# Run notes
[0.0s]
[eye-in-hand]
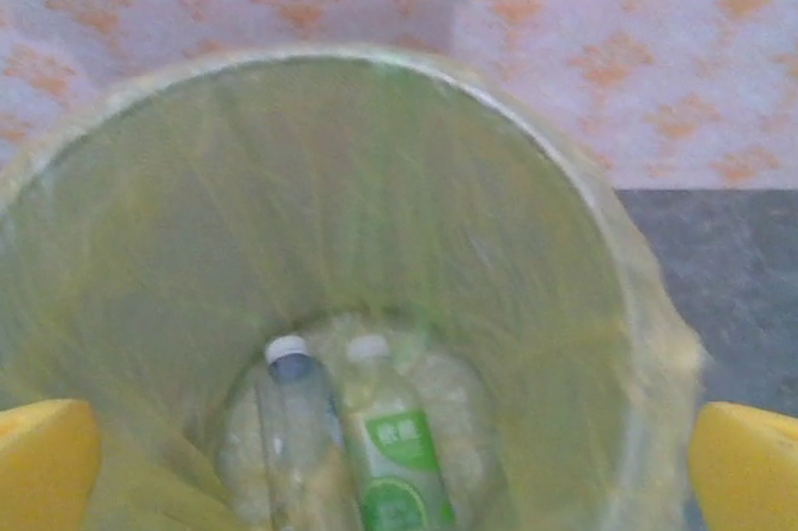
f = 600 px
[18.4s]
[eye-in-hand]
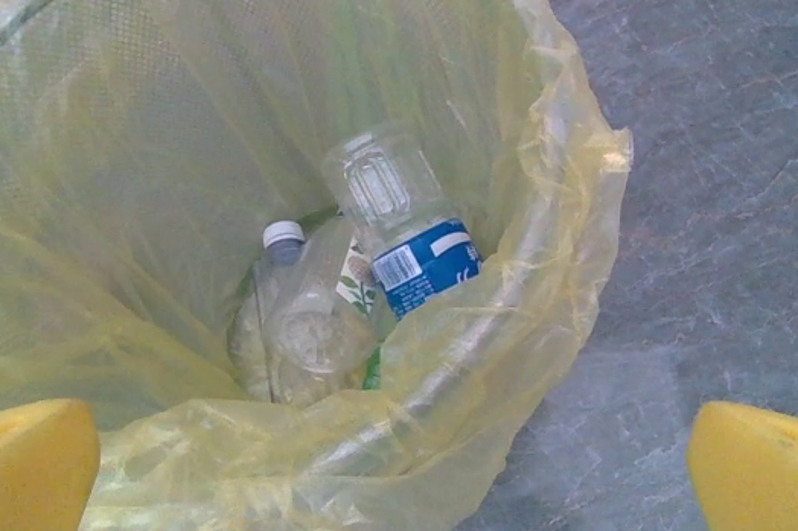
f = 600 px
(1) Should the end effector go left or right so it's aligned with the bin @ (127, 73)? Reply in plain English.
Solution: Left, no doubt.
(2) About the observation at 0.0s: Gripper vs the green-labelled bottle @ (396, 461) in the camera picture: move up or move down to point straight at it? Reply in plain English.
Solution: That's a move down.
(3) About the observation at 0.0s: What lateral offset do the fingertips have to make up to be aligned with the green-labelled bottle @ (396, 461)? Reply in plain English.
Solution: It comes to 0.3 centimetres right.
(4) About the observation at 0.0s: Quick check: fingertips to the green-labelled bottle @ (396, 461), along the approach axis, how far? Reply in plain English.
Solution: 20.8 centimetres in the pointing direction.
